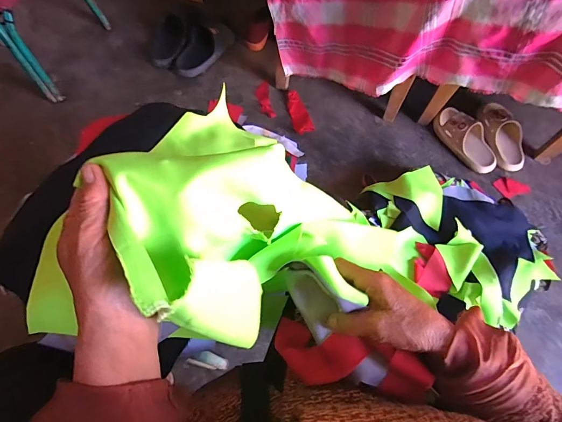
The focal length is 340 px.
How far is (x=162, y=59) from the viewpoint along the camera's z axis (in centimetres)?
104.6

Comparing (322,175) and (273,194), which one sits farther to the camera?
(322,175)

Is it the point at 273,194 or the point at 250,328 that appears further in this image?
the point at 273,194

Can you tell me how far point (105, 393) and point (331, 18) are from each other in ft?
2.703

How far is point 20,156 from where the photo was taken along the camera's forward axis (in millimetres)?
964

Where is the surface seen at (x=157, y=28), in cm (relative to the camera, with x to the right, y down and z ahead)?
(-38.9, -57.8, 107.3)

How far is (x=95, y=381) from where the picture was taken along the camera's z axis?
225mm

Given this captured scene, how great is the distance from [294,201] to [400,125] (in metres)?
0.800

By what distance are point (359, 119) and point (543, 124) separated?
53.3 cm

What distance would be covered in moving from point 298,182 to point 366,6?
594 millimetres

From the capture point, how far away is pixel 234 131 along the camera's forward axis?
0.486 metres

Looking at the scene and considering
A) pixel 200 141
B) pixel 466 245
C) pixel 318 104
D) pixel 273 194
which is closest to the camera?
pixel 273 194

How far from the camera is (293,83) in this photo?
1072mm

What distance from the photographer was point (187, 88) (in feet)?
3.490

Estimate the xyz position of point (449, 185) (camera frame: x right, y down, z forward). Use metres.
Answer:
(0.436, -0.065, 0.875)

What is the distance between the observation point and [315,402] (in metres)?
0.343

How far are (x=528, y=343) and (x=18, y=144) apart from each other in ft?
4.693

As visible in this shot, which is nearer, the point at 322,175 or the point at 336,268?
the point at 336,268

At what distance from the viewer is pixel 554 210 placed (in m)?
0.920

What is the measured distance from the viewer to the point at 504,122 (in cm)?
95.7

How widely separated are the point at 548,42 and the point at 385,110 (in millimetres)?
445

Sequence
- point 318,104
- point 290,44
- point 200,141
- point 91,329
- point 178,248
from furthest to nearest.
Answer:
point 318,104 > point 290,44 > point 200,141 > point 178,248 > point 91,329

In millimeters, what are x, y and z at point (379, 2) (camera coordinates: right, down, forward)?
(206, -437, 712)
